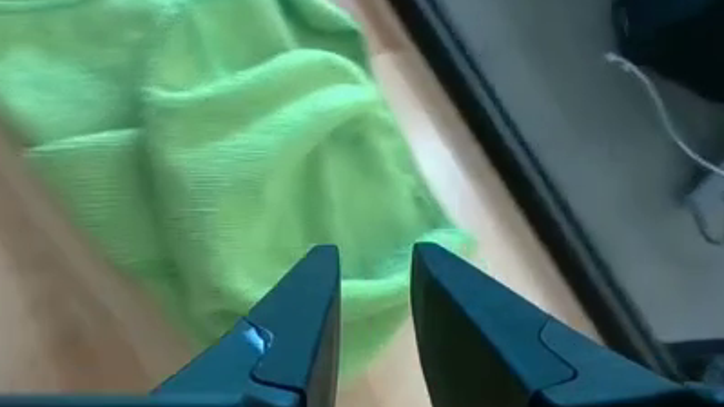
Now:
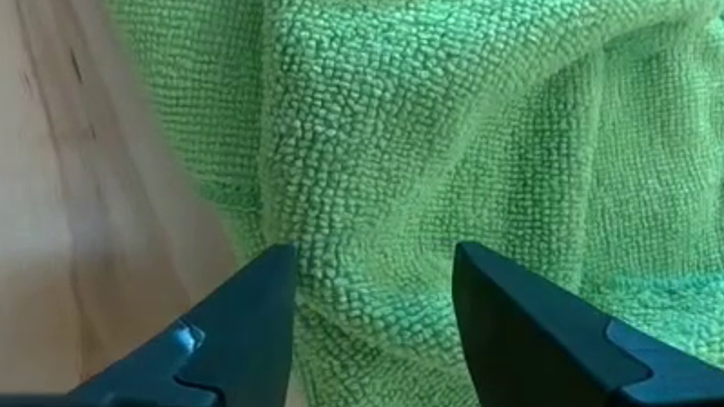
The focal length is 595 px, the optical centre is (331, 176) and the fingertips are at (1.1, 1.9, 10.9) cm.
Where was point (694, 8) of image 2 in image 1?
[366, 108]
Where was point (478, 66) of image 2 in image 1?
[271, 160]
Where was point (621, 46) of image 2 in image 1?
[337, 135]
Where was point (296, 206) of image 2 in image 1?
[197, 251]
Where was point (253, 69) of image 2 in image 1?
[146, 191]
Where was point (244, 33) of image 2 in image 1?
[137, 173]
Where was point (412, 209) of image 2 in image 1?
[259, 241]
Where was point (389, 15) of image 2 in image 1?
[219, 145]
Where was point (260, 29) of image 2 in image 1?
[149, 168]
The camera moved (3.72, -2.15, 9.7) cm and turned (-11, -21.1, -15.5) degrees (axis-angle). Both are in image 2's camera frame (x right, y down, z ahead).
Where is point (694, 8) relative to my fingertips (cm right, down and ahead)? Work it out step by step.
Match in image 1: (366, 108)
Lens distortion: too large to triangulate
Depth: about 13.8 cm
Right of the camera = (x - centre x) * depth / focal length = (694 - 331) * 13.8 / 595 = 8.4 cm
Down from the camera = (y - centre y) * depth / focal length = (8 - 176) * 13.8 / 595 = -3.9 cm
From the fingertips = (right, down, depth) - fingertips = (8.4, -3.9, 13.8) - (1.1, 1.9, 10.9) = (7.3, -5.8, 2.9) cm
Would closing now pinch that exact spot? no
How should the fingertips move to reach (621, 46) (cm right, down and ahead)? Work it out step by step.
Match in image 1: (337, 135)
Lens distortion: small, but the shift is too small to rely on once the turn is undone
Depth: about 15.3 cm
Right of the camera = (x - centre x) * depth / focal length = (621 - 331) * 15.3 / 595 = 7.5 cm
Down from the camera = (y - centre y) * depth / focal length = (46 - 176) * 15.3 / 595 = -3.3 cm
From the fingertips = (right, down, depth) - fingertips = (7.5, -3.3, 15.3) - (1.1, 1.9, 10.9) = (6.4, -5.2, 4.4) cm
Would closing now pinch that exact spot? no
